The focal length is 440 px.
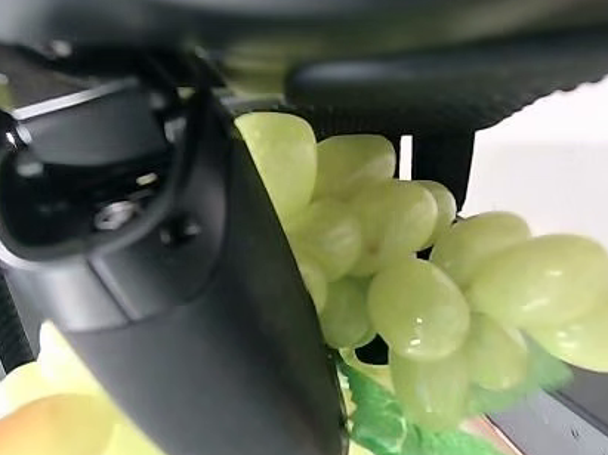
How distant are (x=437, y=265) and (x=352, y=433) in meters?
0.05

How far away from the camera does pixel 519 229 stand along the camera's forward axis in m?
0.11

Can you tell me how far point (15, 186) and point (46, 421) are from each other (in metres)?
0.05

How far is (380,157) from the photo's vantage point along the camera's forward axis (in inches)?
4.48

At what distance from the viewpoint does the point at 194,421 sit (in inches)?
2.40

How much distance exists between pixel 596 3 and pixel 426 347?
0.06 metres

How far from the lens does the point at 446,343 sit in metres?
0.09

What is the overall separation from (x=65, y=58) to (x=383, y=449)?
3.41 inches

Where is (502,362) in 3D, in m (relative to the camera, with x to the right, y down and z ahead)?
(0.044, 0.030, 0.096)

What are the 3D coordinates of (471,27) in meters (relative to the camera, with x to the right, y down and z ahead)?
(0.019, -0.023, 0.053)

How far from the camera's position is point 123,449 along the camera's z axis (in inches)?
3.48

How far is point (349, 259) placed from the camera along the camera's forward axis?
0.331 ft

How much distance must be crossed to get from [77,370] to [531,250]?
0.327 ft

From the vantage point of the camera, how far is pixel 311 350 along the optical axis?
0.07 meters

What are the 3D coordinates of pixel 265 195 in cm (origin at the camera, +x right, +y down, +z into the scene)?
(-0.5, -0.4, 6.3)

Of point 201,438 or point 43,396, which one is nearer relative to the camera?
point 201,438

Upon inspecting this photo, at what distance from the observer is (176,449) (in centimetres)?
6.4

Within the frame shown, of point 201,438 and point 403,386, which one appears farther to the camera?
point 403,386

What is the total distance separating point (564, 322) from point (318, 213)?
0.06 meters

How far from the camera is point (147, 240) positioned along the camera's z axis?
0.168 feet

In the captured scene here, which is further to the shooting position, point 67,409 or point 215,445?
point 67,409
